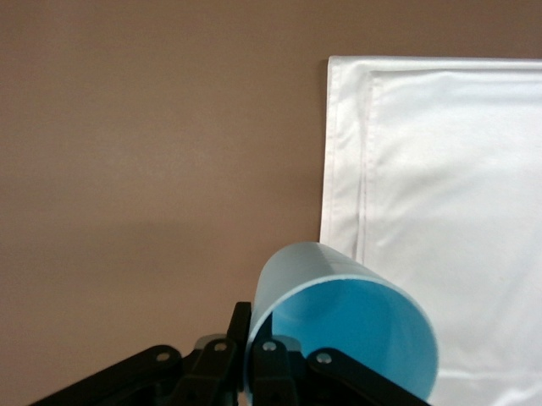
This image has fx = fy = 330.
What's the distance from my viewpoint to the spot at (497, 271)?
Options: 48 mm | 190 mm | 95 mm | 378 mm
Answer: 378 mm
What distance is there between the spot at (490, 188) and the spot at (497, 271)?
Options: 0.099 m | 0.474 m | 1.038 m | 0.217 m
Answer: 0.099 m
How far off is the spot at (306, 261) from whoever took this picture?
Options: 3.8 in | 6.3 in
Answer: 6.3 in
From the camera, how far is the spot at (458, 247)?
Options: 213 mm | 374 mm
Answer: 374 mm
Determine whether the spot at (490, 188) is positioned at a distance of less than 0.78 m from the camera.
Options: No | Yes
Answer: Yes
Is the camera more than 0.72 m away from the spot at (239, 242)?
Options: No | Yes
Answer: No
